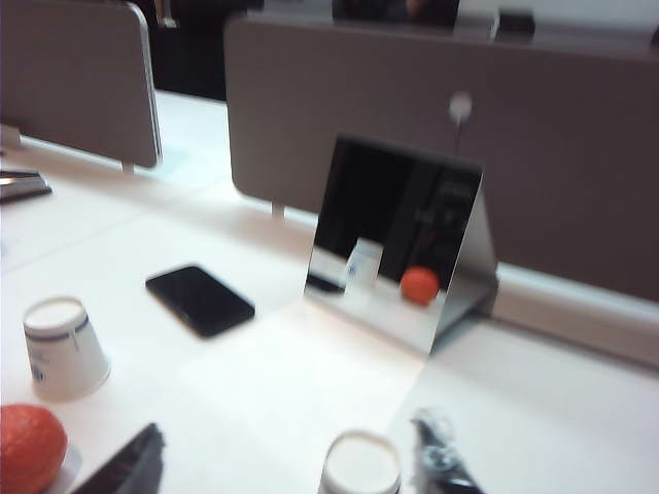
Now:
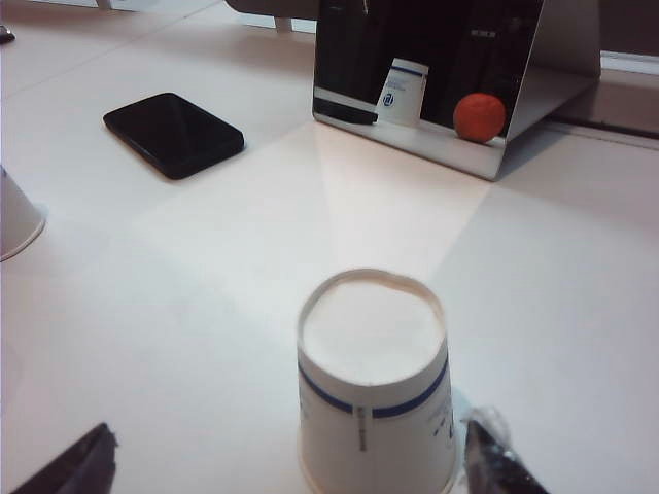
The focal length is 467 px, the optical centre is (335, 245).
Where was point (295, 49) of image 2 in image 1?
[286, 233]
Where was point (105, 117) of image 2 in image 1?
[148, 281]
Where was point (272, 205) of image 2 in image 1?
[278, 366]
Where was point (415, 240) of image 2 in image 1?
[376, 400]
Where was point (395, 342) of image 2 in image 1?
[375, 473]
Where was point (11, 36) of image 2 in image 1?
[49, 189]
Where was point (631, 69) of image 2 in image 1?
[521, 277]
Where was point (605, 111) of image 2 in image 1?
[501, 310]
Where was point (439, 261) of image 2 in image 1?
[392, 417]
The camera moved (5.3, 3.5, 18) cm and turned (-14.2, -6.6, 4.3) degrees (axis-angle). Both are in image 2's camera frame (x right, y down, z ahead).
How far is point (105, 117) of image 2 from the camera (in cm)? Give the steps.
Same point in image 1: (148, 281)
Lens distortion: small
Corrected for the turn = (148, 281) rotated by (14.2, 6.6, -4.3) degrees = (206, 177)
Shift in x = 206 - 105 = 101 px
Pixels from centre = 206 - 335 = -129 px
Depth = (focal length * move right - pixels from centre * move ahead) / shift = (467 * 5.3 - (-129) * 18) / 101 = (2475.1 - (-2322)) / 101 = 4797.1 / 101 = 47.5 cm
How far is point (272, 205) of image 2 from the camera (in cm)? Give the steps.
Same point in image 1: (278, 366)
Lens distortion: small
Corrected for the turn = (278, 366) rotated by (14.2, 6.6, -4.3) degrees = (338, 249)
Shift in x = 338 - 272 = 66 px
Pixels from centre = 338 - 335 = 3 px
Depth = (focal length * move right - pixels from centre * move ahead) / shift = (467 * 5.3 - 3 * 18) / 66 = (2475.1 - 54) / 66 = 2421.1 / 66 = 36.7 cm
